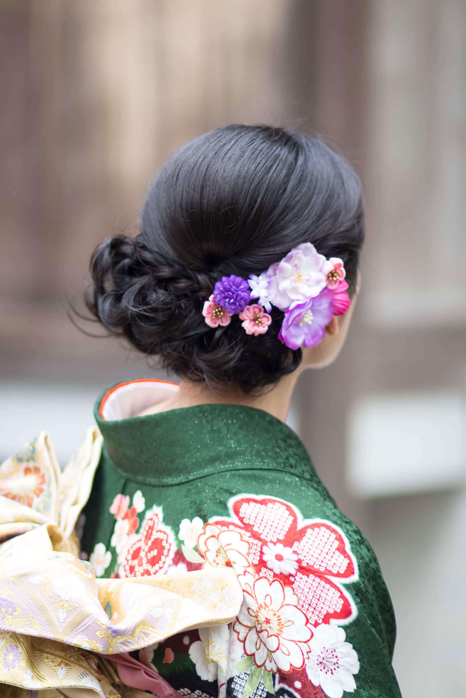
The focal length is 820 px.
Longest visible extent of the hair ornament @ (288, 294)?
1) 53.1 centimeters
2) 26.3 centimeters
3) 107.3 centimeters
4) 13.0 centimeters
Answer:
4
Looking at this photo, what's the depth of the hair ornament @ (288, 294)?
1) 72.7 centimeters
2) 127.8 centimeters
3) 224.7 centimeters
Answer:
1
